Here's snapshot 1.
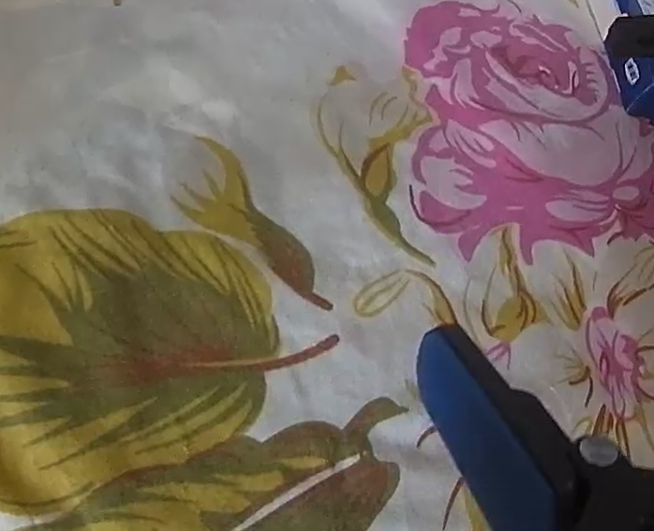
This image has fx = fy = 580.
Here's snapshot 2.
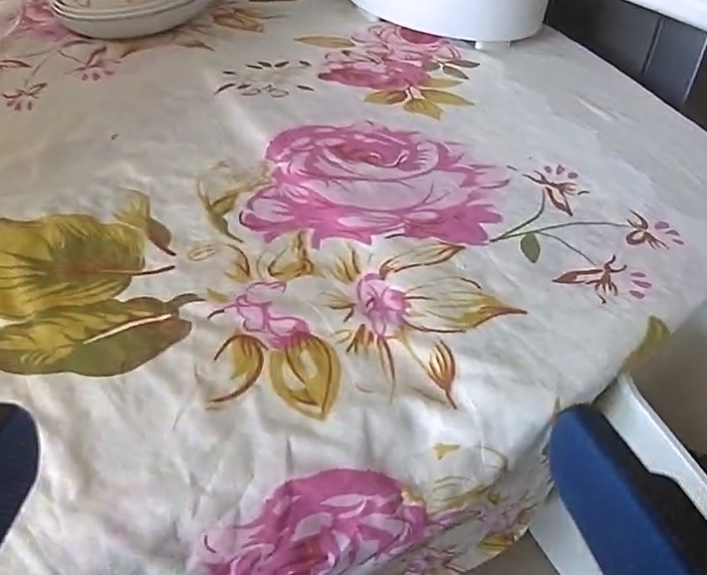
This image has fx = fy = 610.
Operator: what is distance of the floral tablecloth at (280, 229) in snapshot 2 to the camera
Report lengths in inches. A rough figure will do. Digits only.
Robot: 14
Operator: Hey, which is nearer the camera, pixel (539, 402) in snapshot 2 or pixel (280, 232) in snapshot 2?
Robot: pixel (539, 402) in snapshot 2
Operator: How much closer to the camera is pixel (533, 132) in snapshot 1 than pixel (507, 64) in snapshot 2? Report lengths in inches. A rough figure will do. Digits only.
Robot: 12
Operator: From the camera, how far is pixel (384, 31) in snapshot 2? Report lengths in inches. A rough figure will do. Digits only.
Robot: 21
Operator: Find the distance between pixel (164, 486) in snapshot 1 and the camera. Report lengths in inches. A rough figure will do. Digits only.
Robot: 5
